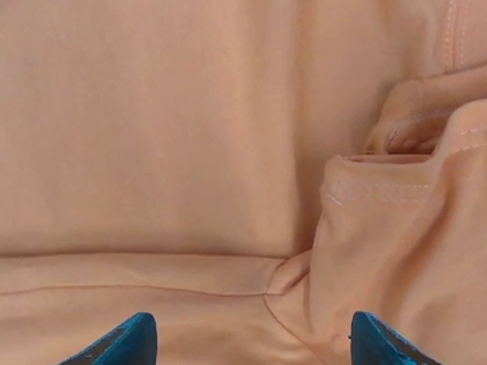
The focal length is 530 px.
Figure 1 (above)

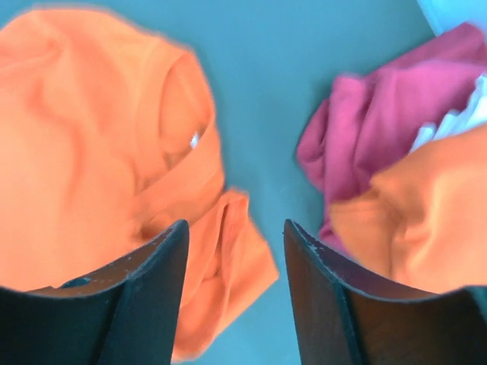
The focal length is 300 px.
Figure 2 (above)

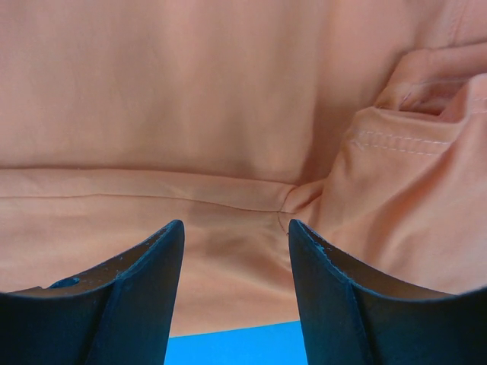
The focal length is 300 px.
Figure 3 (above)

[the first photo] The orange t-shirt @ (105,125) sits 5.0 in from the gripper's fingertips.
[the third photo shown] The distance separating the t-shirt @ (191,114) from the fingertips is 2.4 in.
